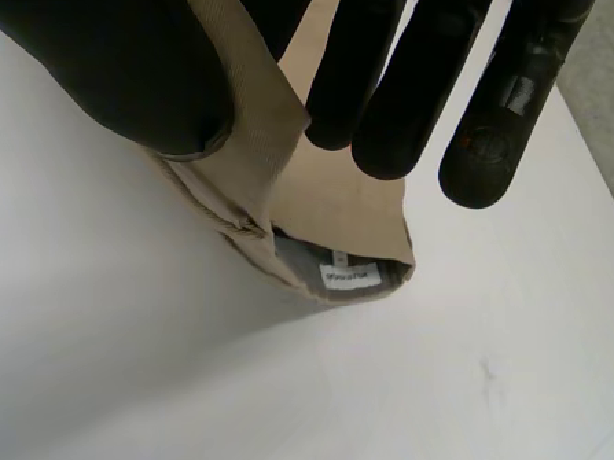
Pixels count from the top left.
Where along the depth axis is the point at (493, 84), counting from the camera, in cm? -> About 12 cm.
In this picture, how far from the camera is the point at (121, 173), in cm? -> Somewhere near 33 cm.
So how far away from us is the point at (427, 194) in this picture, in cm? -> 49 cm, roughly.
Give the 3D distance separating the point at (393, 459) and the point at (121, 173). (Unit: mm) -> roughly 262 mm
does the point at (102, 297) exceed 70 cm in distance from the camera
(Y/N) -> N.
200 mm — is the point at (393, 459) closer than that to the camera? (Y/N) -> N.
